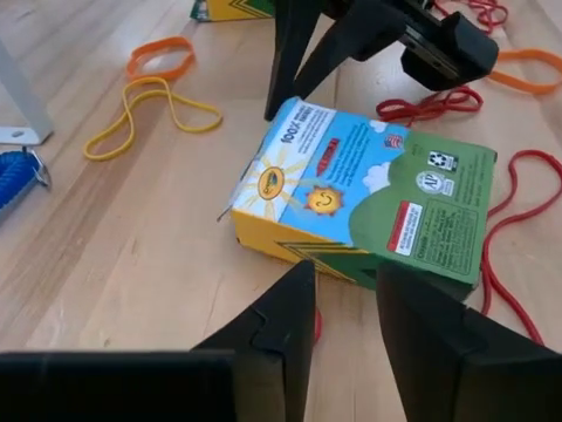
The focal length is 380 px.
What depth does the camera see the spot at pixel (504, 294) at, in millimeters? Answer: approx. 148 millimeters
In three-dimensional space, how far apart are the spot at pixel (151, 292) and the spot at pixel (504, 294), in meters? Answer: approx. 0.15 meters
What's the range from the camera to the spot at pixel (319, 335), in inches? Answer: approx. 6 inches
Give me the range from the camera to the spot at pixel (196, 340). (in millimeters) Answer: approx. 150 millimeters
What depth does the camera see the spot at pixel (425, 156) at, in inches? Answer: approx. 7 inches
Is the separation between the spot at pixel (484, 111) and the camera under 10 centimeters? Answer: no
